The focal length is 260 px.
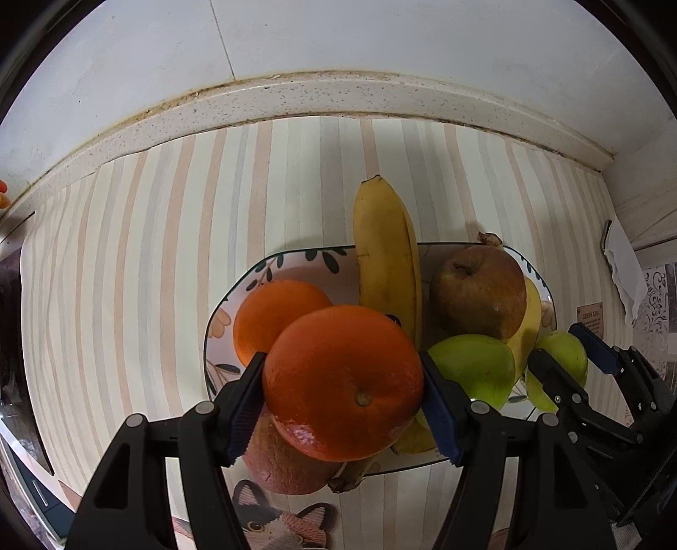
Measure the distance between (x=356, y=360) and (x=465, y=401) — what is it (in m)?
0.041

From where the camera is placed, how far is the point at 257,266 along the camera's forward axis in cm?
15.9

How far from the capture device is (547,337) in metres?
0.143

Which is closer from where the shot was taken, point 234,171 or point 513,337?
point 513,337

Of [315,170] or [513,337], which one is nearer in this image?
[513,337]

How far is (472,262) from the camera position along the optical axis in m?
0.141

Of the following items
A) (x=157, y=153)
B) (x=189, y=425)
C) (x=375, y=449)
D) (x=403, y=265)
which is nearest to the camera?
(x=189, y=425)

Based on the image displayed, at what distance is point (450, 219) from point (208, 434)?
0.219 m

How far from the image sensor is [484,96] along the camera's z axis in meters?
0.179

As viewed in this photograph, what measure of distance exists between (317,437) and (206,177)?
0.221m

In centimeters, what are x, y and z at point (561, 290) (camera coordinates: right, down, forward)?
(23.5, 0.3, 20.2)

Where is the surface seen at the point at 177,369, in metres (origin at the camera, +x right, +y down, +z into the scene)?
(-0.133, 0.067, 0.174)

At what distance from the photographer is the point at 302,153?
20.2 centimetres

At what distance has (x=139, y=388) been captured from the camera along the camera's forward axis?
168mm

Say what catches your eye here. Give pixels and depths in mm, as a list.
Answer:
- glossy orange [343, 387]: 82 mm
- plate [296, 265]: 165 mm

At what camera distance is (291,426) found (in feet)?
0.269

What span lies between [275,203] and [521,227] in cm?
23.2

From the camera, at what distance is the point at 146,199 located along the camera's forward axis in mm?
190
